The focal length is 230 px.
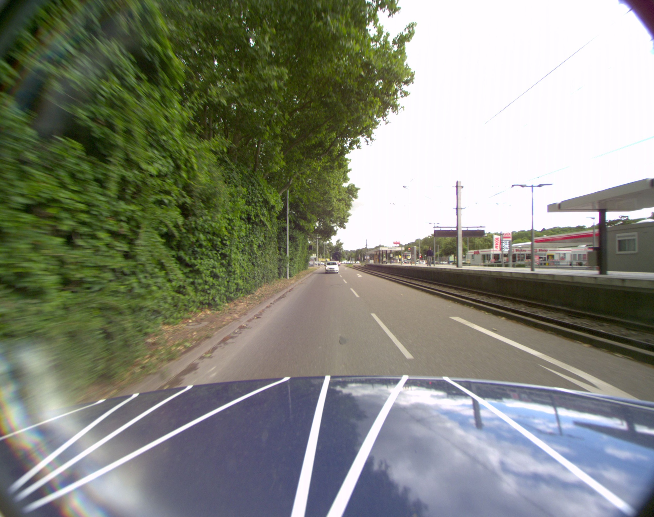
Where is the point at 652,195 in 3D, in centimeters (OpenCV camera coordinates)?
(828, -169, 587)

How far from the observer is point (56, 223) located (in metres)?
2.12

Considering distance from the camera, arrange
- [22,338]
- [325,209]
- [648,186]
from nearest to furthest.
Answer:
[22,338], [648,186], [325,209]

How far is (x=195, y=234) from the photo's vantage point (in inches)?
186

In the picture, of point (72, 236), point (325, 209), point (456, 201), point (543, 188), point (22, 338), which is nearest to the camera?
point (22, 338)

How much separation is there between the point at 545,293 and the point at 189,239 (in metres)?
12.0

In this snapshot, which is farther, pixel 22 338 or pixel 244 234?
pixel 244 234

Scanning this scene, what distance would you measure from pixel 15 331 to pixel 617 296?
11.8 m

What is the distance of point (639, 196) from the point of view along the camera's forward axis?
608cm

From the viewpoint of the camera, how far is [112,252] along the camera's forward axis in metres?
2.92

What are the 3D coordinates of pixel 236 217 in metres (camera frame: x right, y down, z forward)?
(-2.82, -1.34, 7.04)

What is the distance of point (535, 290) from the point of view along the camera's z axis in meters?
9.15

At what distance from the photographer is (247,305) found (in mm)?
7868

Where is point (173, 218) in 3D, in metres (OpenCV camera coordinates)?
(-2.62, -0.71, 3.88)

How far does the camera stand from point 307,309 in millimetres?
7961

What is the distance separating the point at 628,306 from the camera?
248 inches

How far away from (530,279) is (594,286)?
6.82 ft

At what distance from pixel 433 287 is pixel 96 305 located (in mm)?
15524

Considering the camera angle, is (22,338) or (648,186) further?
(648,186)

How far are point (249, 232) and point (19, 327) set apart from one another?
22.3 feet

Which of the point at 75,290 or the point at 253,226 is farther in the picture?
the point at 253,226

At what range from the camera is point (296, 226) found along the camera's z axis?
62.1 feet

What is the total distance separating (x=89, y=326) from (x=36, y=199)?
4.43 feet
